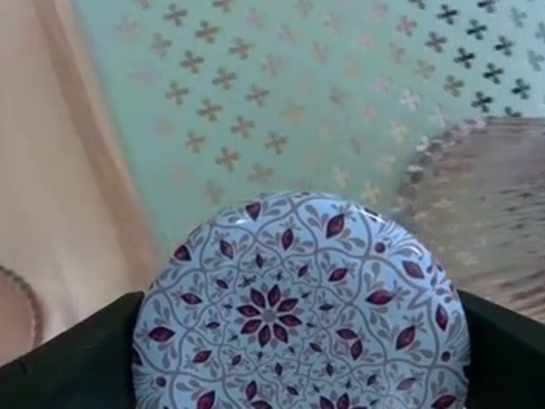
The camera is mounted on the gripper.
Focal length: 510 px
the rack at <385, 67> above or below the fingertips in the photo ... Above
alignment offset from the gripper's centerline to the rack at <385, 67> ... Right: 31 mm; up: 50 mm
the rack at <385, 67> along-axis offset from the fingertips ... 80 mm
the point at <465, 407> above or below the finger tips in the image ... Below
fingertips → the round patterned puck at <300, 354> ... 23 mm
